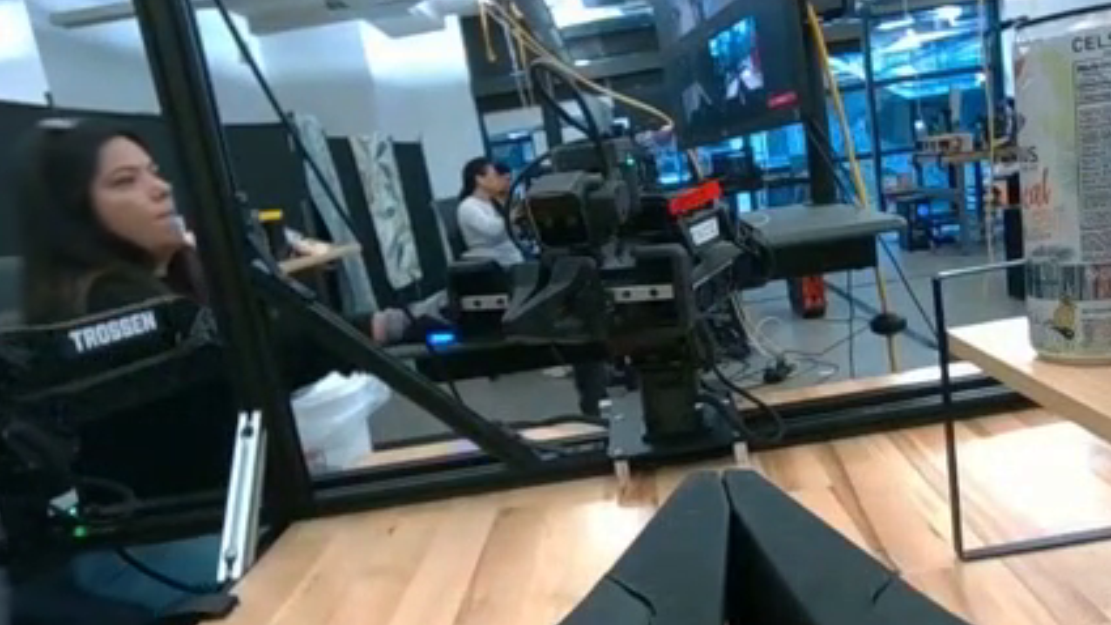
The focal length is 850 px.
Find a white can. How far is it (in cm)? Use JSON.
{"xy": [1083, 48], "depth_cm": 36.1}
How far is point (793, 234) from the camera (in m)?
1.177
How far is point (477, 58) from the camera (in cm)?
507.4
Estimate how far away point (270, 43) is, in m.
4.894
